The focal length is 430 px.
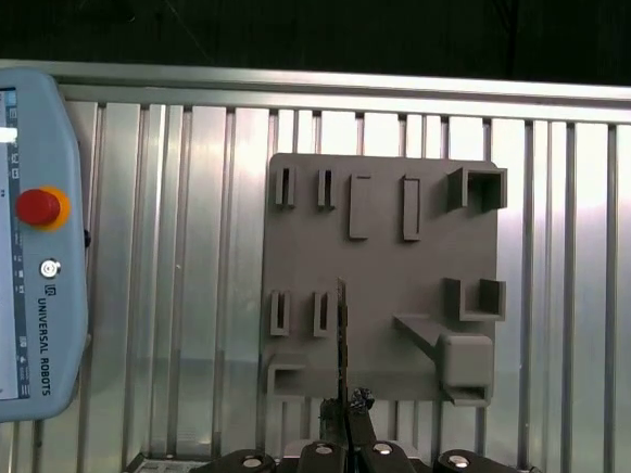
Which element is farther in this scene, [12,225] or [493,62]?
[493,62]

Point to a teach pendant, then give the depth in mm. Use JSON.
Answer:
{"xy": [13, 243], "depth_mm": 354}

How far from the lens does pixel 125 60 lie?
1174 mm

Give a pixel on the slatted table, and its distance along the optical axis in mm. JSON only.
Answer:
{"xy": [578, 296], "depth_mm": 391}

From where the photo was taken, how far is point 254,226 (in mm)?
389

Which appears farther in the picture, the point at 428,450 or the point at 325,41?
the point at 325,41

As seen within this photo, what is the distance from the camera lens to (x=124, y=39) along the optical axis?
1177mm

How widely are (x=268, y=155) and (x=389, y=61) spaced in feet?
3.045

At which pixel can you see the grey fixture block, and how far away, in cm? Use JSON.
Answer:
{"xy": [404, 286], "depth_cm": 38.3}

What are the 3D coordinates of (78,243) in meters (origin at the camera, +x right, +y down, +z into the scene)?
(-0.196, 0.006, 0.354)

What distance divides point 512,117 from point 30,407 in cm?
48.9

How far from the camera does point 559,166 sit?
396 millimetres

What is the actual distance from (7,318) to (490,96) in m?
0.467

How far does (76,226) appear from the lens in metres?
0.354

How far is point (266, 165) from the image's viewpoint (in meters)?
0.391

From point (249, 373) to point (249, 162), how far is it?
191 millimetres

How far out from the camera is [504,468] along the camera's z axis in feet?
0.335

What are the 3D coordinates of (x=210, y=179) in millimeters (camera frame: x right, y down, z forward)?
(-95, -52, 390)

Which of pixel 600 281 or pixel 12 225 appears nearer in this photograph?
pixel 12 225

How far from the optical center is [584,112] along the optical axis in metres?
0.398
